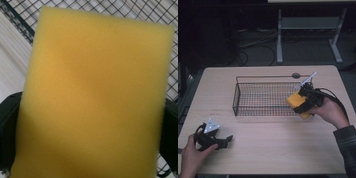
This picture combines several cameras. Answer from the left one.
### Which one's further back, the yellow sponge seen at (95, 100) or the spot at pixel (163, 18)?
The spot at pixel (163, 18), it's more distant.

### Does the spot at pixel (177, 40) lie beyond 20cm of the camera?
Yes

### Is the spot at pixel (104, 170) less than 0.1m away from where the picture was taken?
Yes

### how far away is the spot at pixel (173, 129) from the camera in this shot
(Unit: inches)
3.0in.

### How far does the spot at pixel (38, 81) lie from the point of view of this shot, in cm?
It's about 7.1cm away.

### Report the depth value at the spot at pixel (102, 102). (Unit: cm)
Roughly 7.4cm from the viewpoint.

